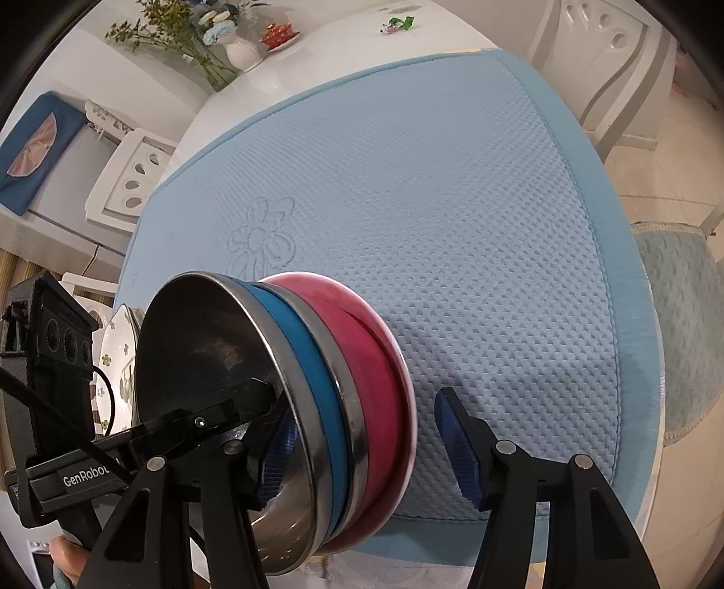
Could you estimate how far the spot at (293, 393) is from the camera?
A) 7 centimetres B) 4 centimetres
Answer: A
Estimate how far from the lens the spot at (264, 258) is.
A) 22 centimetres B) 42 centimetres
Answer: A
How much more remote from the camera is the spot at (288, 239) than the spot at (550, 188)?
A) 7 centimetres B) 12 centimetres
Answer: A
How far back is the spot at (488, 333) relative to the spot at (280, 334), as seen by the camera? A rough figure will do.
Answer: 6 centimetres.
